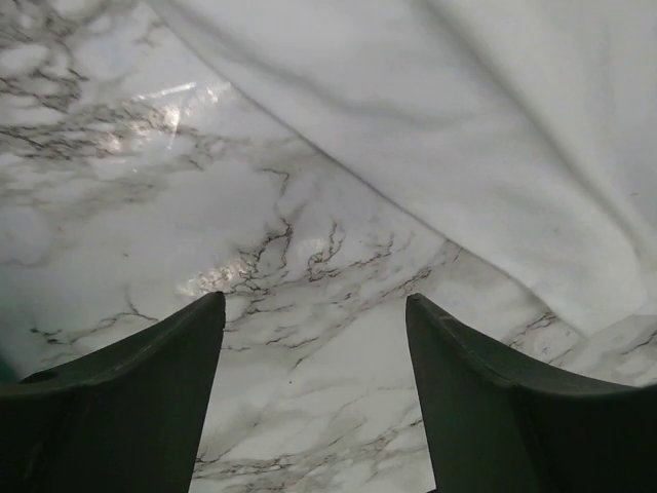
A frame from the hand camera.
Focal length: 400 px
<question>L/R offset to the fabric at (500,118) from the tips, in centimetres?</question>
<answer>right 9.0 centimetres</answer>
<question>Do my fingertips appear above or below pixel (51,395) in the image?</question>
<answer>above</answer>
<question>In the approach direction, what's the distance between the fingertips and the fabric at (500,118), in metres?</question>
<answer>0.095 metres</answer>
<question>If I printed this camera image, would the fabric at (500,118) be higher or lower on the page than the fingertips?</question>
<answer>higher</answer>
